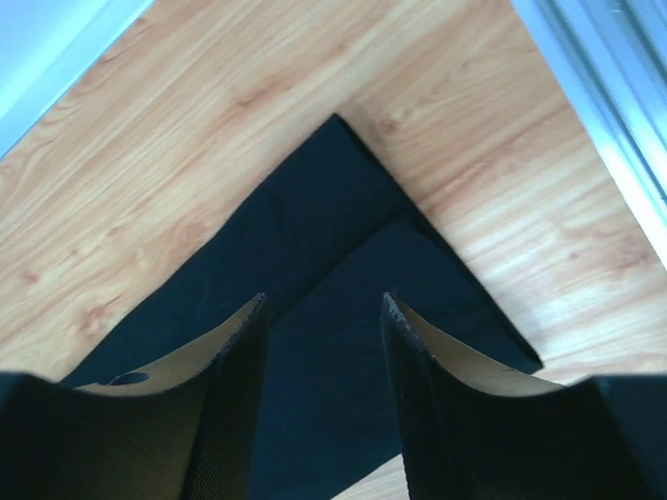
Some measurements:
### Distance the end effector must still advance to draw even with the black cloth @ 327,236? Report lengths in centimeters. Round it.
9 centimetres

